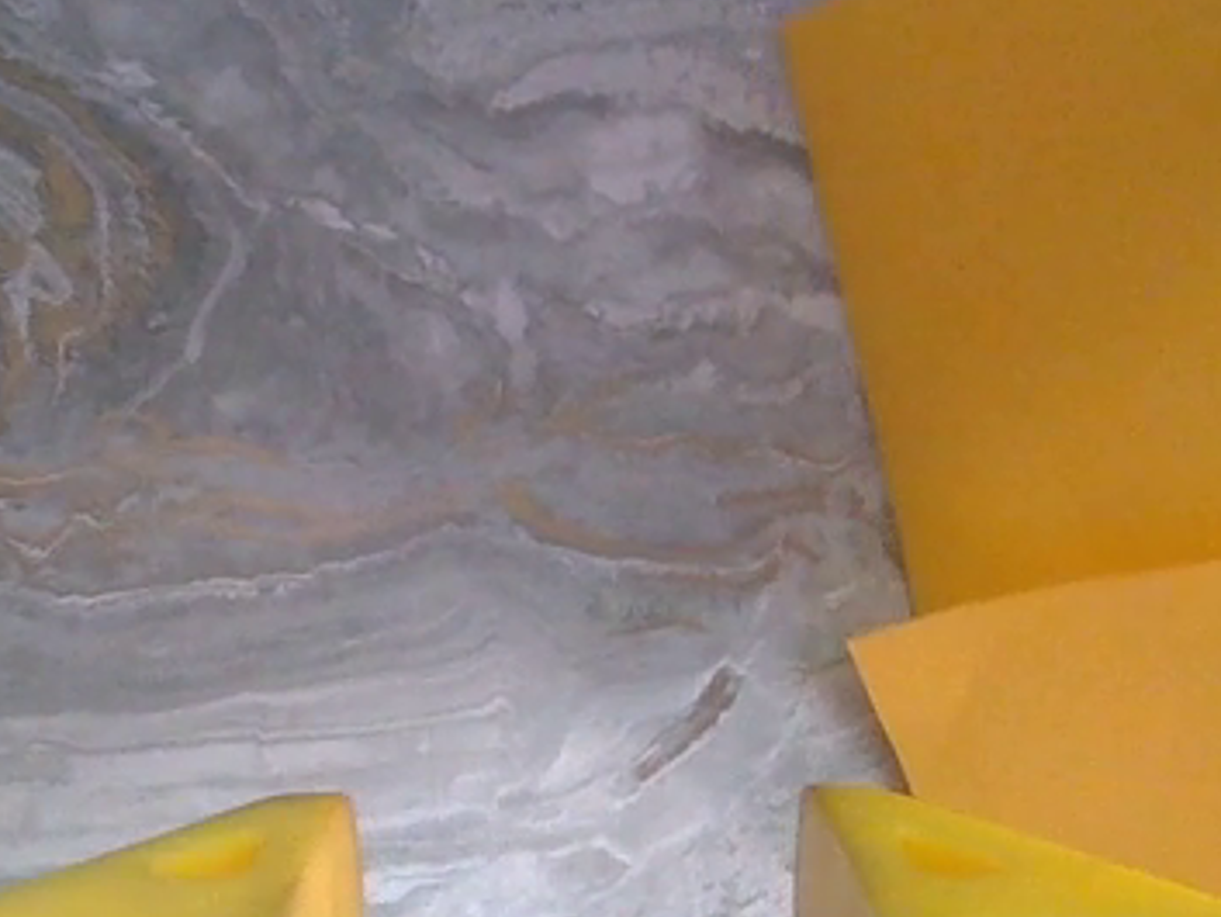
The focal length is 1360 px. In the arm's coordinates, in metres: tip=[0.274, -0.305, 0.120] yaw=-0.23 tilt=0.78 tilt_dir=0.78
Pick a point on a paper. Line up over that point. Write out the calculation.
Paper: pixel (1160, 216)
Spot straight below the gripper: (218, 743)
Error right in the image ≈ 0.123 m
Error up in the image ≈ 0.075 m
Image right, in the arm's axes = (cos(yaw), sin(yaw)) = (cos(-0.23), sin(-0.23)) = (0.974, -0.228)
Image up, in the arm's axes = (-sin(yaw), cos(yaw)) = (0.228, 0.974)
Move = error right * image right + error up * image up = 0.123 * (0.974, -0.228) + 0.075 * (0.228, 0.974) = (0.137, 0.045) m
New position = tip + move = (0.274, -0.305) + (0.137, 0.045) = (0.411, -0.260) m
Length of the move = sqrt(0.137^2 + 0.045^2) = 0.144 m
Lined up already (within 0.02 m)? 0.144 >= 0.02, so no
